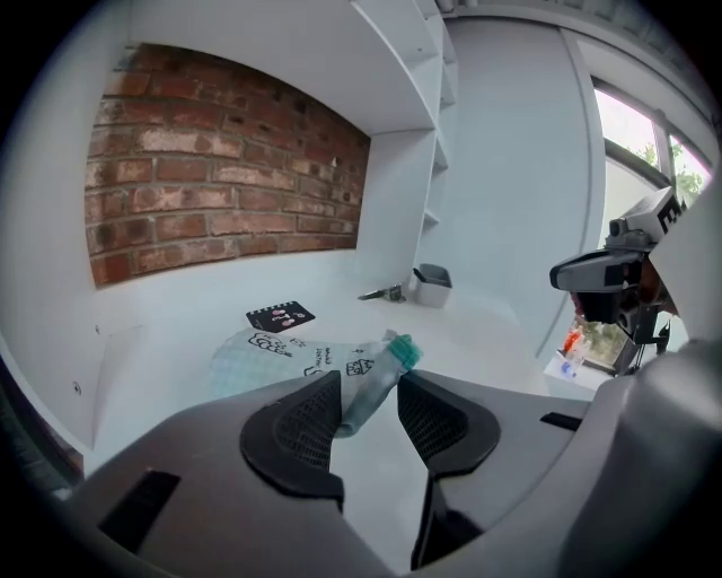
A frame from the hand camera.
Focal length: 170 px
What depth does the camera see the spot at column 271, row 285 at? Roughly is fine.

Approximately 37 centimetres.

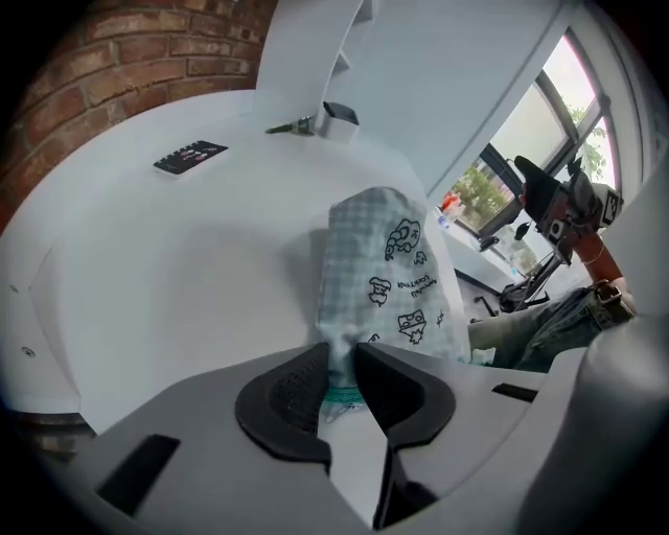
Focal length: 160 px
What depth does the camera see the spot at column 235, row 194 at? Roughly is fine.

Approximately 15 centimetres.

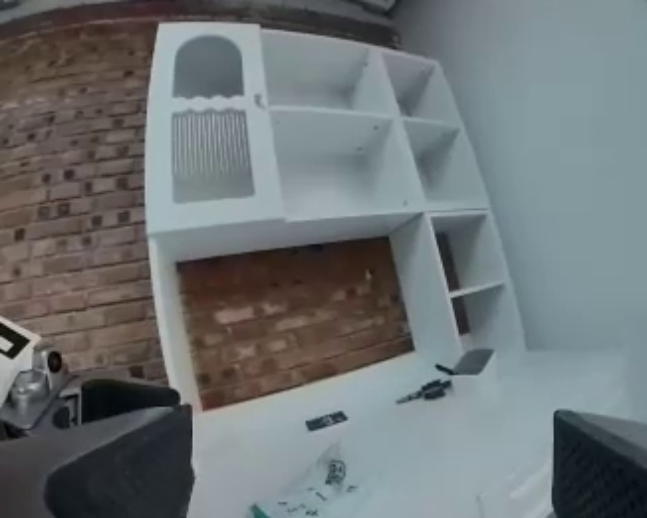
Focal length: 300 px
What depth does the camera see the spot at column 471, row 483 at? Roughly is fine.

Approximately 32 centimetres.

